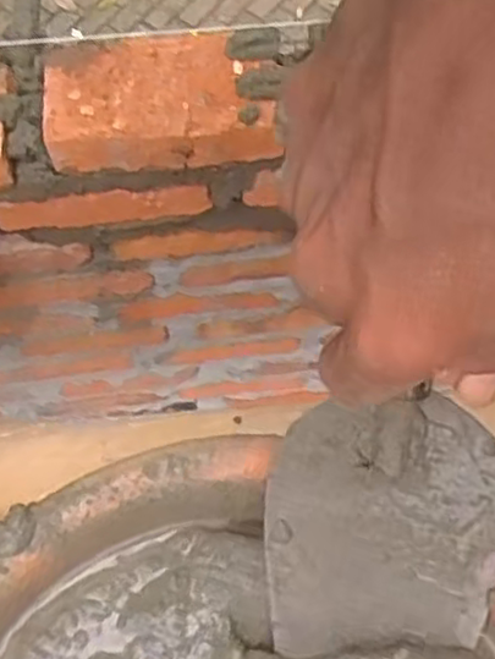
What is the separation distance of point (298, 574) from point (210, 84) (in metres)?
0.34

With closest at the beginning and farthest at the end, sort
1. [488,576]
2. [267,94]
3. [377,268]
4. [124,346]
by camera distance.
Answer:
[377,268] → [488,576] → [267,94] → [124,346]

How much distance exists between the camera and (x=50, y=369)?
889mm

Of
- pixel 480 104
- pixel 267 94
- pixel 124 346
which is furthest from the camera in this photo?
pixel 124 346

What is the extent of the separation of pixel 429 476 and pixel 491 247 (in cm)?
14.0

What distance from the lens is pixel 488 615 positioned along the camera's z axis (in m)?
0.30

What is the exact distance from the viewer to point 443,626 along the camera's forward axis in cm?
30.3

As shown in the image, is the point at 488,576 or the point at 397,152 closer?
the point at 397,152

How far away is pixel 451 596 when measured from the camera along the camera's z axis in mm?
300

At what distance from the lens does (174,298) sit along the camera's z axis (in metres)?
0.76

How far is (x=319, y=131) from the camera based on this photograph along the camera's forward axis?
0.20 meters

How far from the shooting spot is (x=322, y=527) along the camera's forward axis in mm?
299

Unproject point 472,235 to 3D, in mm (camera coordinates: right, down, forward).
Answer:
(47, -20, 170)

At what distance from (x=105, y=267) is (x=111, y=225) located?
0.242 ft

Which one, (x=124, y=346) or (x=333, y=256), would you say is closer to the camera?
(x=333, y=256)

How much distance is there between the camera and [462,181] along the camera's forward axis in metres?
0.17

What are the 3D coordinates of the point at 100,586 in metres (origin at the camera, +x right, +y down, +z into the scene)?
(-0.054, 0.095, 0.316)

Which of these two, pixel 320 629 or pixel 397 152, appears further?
pixel 320 629

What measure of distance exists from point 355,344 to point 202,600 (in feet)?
0.52

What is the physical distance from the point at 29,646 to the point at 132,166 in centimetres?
33.5

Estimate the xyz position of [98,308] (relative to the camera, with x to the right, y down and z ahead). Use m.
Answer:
(-0.135, -0.019, 0.761)

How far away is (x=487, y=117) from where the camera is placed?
0.516 feet

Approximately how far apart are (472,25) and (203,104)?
1.293 ft
